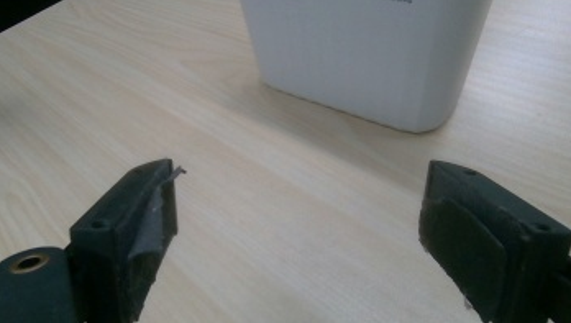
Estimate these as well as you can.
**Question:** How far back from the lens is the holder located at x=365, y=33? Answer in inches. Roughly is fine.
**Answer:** Estimated at 8 inches.

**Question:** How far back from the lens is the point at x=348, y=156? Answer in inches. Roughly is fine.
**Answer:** Estimated at 9 inches.

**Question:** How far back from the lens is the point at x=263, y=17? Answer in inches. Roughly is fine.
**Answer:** Estimated at 9 inches.

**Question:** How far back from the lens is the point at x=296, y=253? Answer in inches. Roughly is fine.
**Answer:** Estimated at 8 inches.

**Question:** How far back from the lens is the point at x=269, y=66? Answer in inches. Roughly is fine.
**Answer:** Estimated at 10 inches.

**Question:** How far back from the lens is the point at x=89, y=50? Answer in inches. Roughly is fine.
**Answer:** Estimated at 14 inches.

